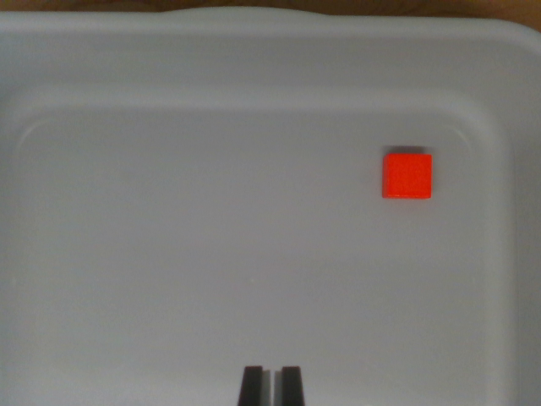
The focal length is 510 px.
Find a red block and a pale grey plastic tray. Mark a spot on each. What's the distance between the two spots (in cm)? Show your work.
Red block: pixel (407, 171), depth ≈ 52.1 cm
Pale grey plastic tray: pixel (199, 228), depth ≈ 53.1 cm
Gap in the image plane ≈ 21.8 cm
Depth gap = 53.1 - 52.1 = 1.0 cm
Total distance = sqrt(gap in the image plane^2 + depth gap^2) = sqrt(21.8^2 + 1.0^2) = 21.8 cm
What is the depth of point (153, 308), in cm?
52.5
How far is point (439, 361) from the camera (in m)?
0.531
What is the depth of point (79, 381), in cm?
51.9
